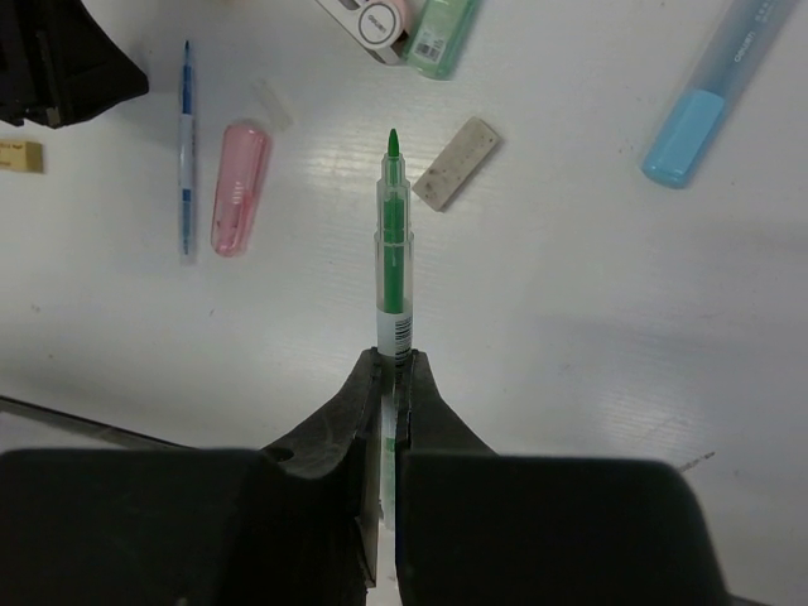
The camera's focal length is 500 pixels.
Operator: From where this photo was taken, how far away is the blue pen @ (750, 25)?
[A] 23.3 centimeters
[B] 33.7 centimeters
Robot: [A]
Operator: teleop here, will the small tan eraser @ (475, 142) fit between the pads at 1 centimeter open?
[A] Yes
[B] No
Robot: [B]
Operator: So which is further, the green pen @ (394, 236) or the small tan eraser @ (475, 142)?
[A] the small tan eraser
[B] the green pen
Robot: [A]
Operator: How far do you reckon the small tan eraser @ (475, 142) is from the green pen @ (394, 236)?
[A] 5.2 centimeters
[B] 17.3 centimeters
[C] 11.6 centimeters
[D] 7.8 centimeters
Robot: [B]
